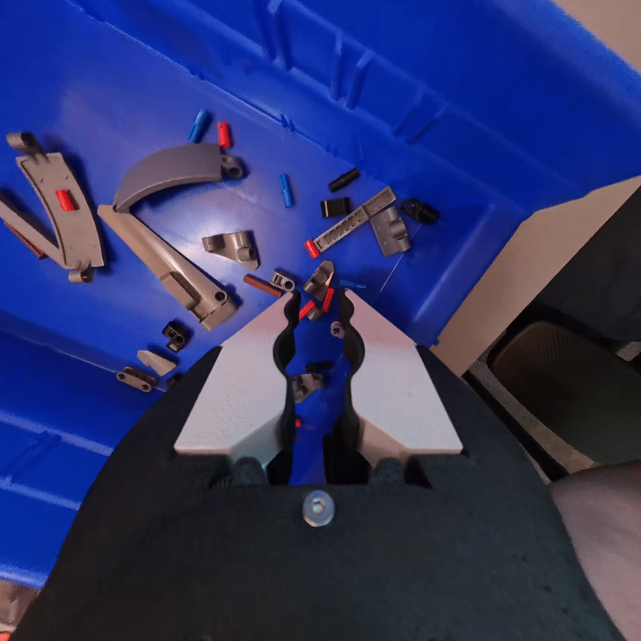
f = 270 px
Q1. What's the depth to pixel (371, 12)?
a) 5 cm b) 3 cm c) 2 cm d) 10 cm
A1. a

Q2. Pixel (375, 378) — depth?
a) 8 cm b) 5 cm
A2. a

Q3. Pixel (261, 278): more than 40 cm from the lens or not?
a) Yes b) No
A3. b

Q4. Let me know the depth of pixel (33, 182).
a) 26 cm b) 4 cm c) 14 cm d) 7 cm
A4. c

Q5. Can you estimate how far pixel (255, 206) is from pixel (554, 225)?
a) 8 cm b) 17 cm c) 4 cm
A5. b

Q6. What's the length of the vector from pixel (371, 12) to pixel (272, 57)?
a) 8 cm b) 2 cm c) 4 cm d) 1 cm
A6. c

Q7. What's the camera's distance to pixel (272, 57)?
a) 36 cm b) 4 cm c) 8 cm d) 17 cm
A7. c

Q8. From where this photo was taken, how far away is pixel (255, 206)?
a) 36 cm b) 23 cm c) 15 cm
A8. c

